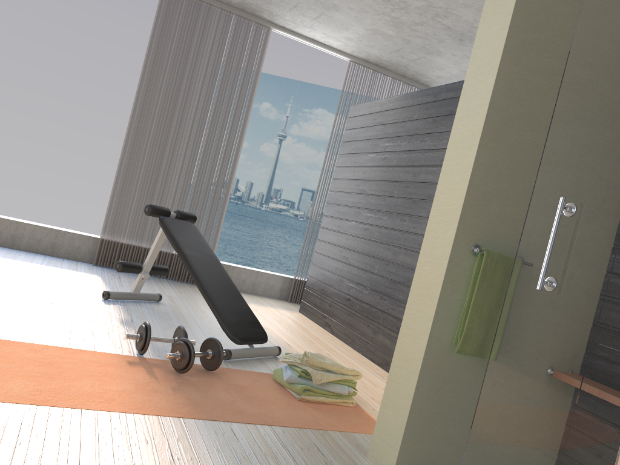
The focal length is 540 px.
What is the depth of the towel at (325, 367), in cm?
295.7
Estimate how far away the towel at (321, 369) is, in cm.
298.3
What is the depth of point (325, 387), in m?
2.93
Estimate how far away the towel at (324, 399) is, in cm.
294.4
